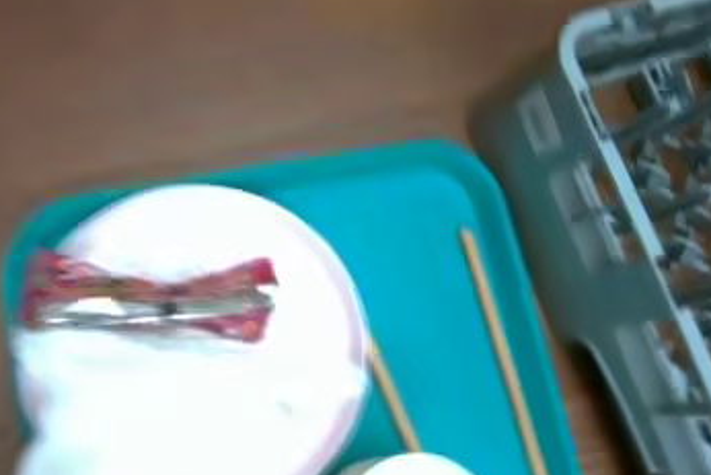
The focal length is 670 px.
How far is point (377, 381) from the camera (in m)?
0.399
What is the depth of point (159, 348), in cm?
36.7
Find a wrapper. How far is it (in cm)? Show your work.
Pixel: (148, 297)
Endpoints: (26, 293), (272, 300)
Size in pixels = √((272 - 26)² + (300 - 293)²) = 246 px
Real size ≈ 13.0 cm
Distance from the camera = focal length × real size / size in pixels = 670 × 13.0 / 246 = 35.4 cm
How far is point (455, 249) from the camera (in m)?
0.428
